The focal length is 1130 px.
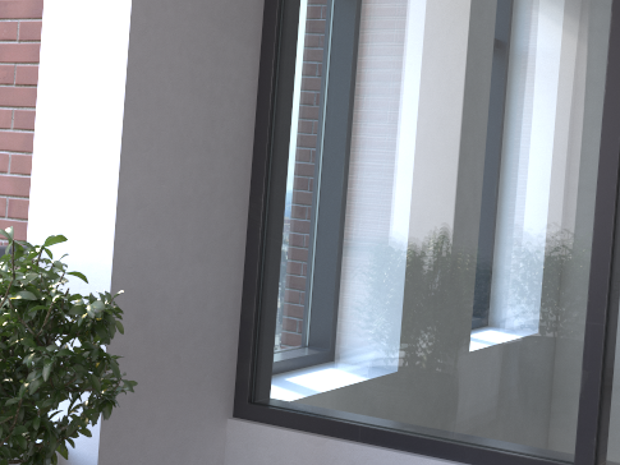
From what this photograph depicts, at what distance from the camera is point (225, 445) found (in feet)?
13.5

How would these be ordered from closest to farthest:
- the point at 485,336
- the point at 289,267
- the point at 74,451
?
the point at 74,451
the point at 485,336
the point at 289,267

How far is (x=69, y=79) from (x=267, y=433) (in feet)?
4.72

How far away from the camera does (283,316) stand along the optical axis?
4.09 meters

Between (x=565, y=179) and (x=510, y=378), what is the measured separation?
66 centimetres

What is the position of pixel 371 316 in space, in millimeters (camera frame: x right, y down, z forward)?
(209, 288, 3929)

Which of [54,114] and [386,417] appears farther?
[386,417]

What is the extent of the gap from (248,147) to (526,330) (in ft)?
3.87

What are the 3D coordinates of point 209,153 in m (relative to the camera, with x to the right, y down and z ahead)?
(-0.35, -0.27, 3.87)

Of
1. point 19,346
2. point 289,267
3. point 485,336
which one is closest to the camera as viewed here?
point 19,346

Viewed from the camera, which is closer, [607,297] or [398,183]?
[607,297]

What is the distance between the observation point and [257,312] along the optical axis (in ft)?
13.6

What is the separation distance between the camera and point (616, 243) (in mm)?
3547

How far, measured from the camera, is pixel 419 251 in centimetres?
385

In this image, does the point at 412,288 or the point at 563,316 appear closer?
the point at 563,316

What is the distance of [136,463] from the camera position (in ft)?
12.0

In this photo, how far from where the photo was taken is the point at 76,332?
273cm

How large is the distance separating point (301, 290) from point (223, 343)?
1.10ft

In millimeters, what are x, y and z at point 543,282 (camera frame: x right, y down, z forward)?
(740, 159, 3651)

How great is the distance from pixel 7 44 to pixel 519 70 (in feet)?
5.47

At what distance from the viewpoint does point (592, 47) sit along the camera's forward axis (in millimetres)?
3581

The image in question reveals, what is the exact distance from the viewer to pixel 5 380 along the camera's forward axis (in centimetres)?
267

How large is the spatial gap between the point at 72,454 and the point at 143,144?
0.99m
